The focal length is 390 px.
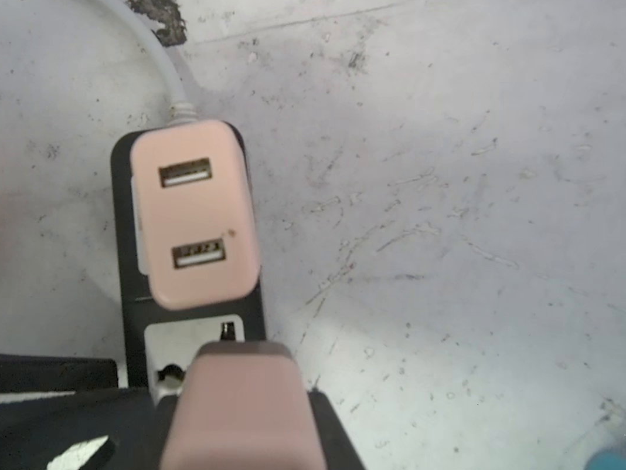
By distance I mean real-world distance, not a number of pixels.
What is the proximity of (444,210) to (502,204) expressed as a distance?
2.4cm

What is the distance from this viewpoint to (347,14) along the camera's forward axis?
0.561 ft

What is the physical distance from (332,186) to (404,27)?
0.072 m

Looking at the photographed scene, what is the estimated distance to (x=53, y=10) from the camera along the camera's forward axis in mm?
152

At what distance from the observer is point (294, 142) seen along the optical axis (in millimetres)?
169

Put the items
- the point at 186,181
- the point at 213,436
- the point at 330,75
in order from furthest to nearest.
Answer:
the point at 330,75, the point at 186,181, the point at 213,436

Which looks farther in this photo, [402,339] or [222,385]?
[402,339]

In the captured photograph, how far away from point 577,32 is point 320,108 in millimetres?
112

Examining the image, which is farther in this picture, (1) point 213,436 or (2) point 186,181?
(2) point 186,181

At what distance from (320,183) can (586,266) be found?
0.110 m

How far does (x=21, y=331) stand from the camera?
15.4cm

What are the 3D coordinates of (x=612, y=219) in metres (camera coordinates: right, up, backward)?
(0.118, 0.008, -0.187)

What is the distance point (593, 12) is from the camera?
0.609 feet

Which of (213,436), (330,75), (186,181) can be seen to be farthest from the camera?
(330,75)

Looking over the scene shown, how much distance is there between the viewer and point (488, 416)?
18.1cm

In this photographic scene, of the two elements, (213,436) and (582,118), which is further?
(582,118)

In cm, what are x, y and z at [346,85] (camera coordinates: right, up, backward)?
(1.3, 6.1, -17.1)

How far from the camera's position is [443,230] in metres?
0.178

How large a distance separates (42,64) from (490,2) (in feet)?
0.652

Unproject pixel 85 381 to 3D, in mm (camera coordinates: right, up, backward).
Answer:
(-82, -49, -136)

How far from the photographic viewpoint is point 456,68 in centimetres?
17.8

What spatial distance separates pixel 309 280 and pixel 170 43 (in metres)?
0.114

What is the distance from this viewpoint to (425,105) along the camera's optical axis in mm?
176
